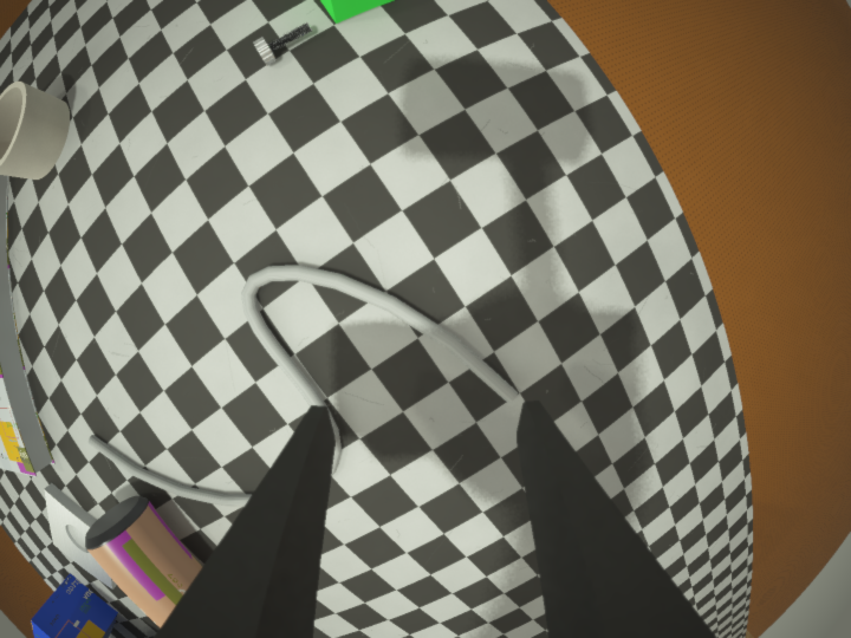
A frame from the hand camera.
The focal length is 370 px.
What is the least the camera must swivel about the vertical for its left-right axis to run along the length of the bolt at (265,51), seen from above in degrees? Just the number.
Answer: 30
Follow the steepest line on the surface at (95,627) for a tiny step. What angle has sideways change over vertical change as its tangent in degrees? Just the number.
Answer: 0
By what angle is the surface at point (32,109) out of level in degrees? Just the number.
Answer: 90
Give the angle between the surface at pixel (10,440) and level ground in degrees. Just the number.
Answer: 0
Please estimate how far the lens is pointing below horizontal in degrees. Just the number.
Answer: 80
